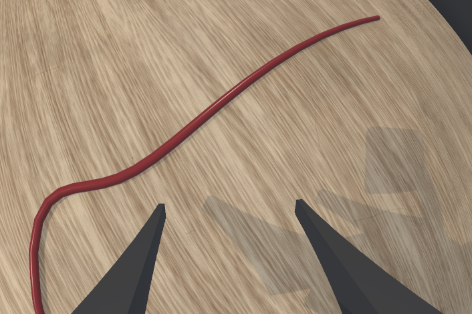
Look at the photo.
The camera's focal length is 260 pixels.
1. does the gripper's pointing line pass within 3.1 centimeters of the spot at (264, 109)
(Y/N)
N
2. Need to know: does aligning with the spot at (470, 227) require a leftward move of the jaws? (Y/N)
N
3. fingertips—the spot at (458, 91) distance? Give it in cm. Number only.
35.4
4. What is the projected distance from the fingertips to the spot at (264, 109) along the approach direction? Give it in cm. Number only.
6.7
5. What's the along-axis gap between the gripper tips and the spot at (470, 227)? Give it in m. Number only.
0.023
